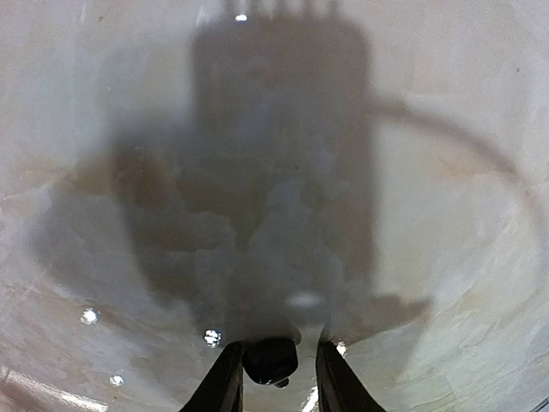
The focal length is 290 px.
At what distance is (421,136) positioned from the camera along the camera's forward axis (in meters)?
0.062

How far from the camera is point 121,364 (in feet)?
0.321

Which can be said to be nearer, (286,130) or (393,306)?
(286,130)

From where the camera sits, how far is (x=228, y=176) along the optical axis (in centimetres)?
6.4

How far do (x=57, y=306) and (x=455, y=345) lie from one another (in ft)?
0.542

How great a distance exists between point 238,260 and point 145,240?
25mm

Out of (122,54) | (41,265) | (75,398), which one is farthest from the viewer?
(75,398)

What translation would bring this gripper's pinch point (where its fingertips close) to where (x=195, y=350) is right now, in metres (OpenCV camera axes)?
(-0.030, -0.001, -0.001)

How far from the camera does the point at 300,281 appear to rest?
3.12 inches

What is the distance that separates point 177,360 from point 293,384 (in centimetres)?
4.8

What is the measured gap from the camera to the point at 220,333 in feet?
0.289

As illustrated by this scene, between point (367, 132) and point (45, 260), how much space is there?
0.330 feet

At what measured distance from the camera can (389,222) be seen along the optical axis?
72mm

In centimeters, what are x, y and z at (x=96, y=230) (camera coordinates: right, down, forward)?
(-4.8, 0.7, 6.9)

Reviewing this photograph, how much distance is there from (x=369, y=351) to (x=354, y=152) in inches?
3.09

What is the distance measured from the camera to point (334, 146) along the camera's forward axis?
0.062 meters

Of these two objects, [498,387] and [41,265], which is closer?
[41,265]

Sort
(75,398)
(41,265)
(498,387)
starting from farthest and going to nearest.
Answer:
(498,387), (75,398), (41,265)

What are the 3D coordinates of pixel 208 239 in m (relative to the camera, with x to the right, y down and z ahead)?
(-0.017, 0.009, 0.071)

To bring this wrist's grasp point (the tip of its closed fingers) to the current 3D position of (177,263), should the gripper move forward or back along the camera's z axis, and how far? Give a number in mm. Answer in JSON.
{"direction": "back", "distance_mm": 19}

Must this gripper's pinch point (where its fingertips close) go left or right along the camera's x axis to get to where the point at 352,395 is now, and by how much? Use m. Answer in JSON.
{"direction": "right", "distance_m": 0.017}

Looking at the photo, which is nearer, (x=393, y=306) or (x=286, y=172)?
(x=286, y=172)

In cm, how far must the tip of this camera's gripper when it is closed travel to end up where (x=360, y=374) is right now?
4.2

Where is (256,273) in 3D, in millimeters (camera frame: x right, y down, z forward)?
(-5, 18, 77)

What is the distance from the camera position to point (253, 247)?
73mm

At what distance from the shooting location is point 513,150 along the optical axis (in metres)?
0.064
